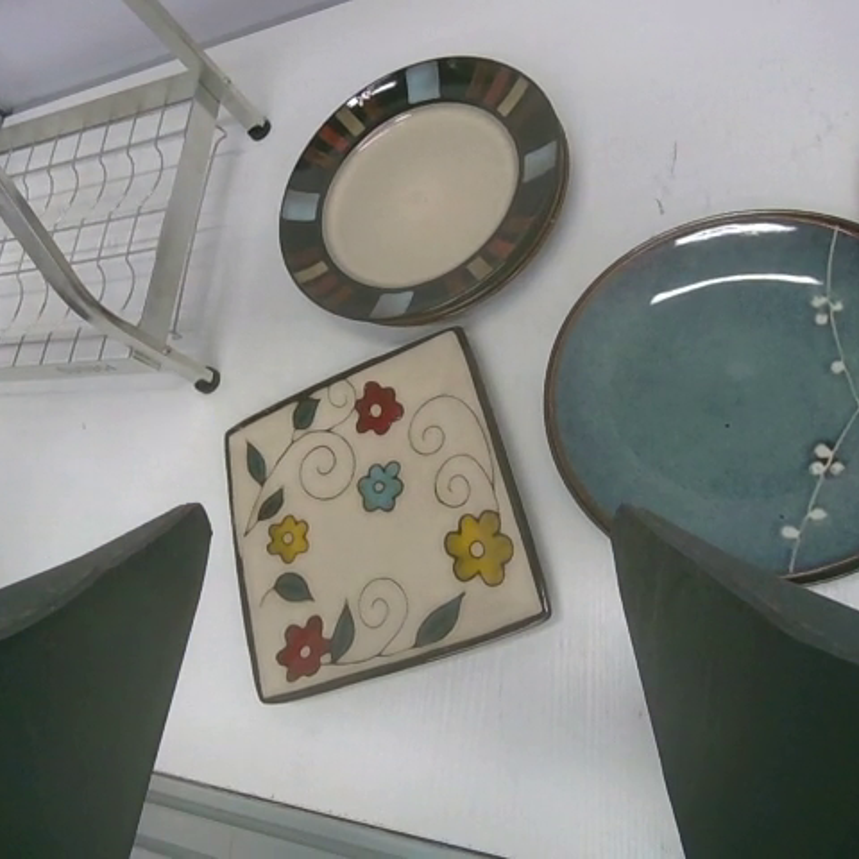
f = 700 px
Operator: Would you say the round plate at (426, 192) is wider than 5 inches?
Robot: Yes
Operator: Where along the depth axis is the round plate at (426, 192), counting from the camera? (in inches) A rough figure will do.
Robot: Approximately 21 inches.
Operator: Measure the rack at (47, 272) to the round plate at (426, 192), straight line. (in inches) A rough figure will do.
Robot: About 11 inches.
